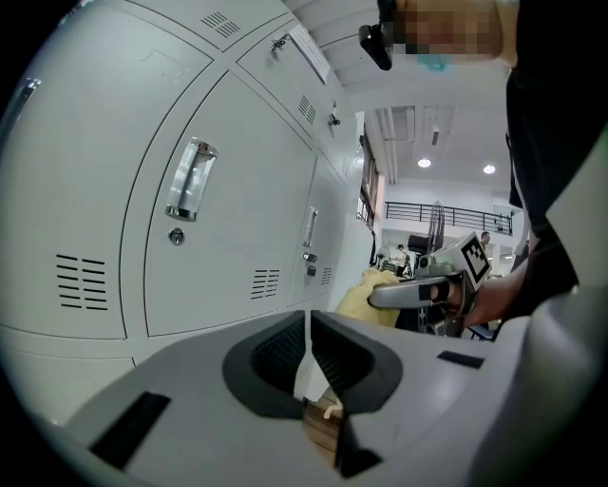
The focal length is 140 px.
what is distance of the cloth at (361, 294) to the camera
6 in
Compute the depth of the lockers at (218, 228) in camera coordinates.
8 in
How far from the camera would you say the spot at (218, 212) is?
7 in
nearer the camera? the spot at (384, 155) or the spot at (399, 182)
The spot at (384, 155)
How far away does the spot at (259, 273) sit from the point where this was shot?
11 in
Estimate how far from the lens the spot at (251, 223) is.
9 in
Estimate how far from the lens the spot at (433, 178) is.
171 in
